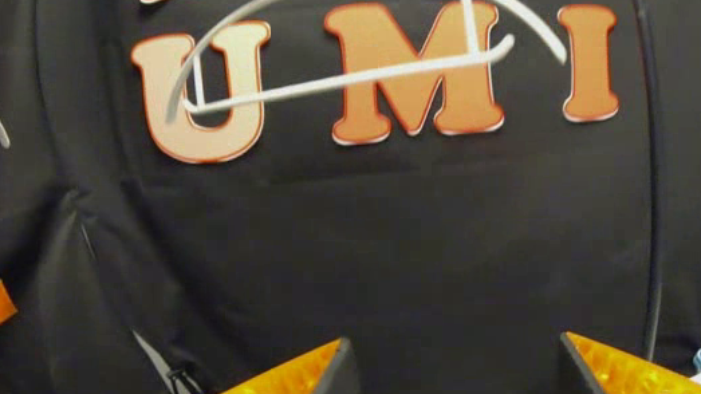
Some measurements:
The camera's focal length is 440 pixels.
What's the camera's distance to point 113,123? approximately 872 millimeters
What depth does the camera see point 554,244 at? approximately 967 millimeters
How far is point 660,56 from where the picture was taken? approximately 833 millimeters
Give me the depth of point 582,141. approximately 910 millimeters
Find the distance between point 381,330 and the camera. approximately 1031 millimeters
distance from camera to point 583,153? approximately 916 millimeters
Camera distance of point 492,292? approximately 1000 millimeters
